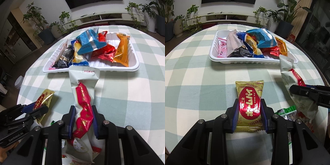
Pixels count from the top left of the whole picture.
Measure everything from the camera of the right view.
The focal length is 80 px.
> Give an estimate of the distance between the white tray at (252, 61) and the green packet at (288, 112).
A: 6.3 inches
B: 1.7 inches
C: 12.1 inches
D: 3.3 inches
A
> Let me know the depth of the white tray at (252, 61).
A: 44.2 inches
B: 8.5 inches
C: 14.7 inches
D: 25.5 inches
B
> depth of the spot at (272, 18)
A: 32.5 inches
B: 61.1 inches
B
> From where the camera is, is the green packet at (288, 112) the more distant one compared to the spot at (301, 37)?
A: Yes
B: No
B
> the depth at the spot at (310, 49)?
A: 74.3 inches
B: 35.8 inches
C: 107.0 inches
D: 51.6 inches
A
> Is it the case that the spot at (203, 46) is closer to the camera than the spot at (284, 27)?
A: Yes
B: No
A
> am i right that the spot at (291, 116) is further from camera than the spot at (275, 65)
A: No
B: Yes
A
